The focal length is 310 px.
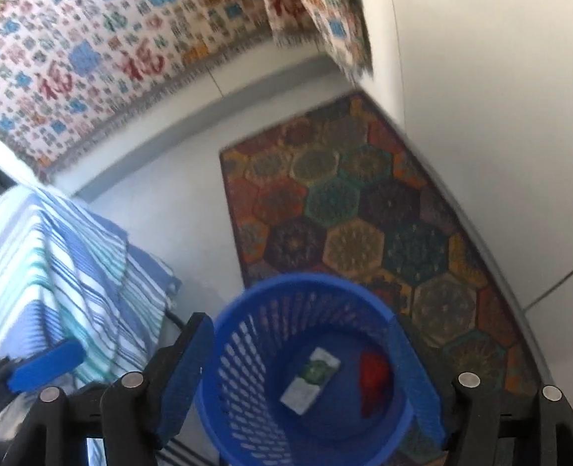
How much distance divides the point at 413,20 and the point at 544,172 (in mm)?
272

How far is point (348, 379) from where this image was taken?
1.574ft

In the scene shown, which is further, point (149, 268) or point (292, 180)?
point (292, 180)

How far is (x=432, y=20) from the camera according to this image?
0.949ft

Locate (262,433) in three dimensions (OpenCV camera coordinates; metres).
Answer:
(-0.038, 0.303, 0.391)

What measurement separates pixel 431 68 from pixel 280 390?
0.579m

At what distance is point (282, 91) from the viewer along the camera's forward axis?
3.105 feet

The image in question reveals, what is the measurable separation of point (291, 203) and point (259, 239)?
0.116m

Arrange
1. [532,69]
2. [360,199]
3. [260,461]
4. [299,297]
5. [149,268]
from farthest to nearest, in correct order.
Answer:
[360,199] > [149,268] > [299,297] > [260,461] > [532,69]

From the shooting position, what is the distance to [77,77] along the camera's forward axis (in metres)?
0.638

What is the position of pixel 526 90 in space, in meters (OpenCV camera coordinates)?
(0.229, -0.140, 0.203)

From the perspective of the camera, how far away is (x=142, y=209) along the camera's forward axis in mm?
920

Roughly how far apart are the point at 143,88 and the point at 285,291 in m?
0.752

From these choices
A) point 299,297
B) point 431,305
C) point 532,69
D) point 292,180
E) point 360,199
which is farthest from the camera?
point 292,180

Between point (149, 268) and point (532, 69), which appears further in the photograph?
point (149, 268)

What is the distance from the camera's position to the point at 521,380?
0.392 metres

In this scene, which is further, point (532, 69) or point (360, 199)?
point (360, 199)

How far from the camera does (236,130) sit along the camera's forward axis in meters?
0.950

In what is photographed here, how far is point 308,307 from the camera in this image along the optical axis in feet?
1.437

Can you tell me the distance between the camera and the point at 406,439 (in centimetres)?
42.1

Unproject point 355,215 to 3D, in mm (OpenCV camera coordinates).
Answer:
(153, -40, 670)

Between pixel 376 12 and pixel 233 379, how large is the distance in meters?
0.636

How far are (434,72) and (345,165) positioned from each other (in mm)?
395
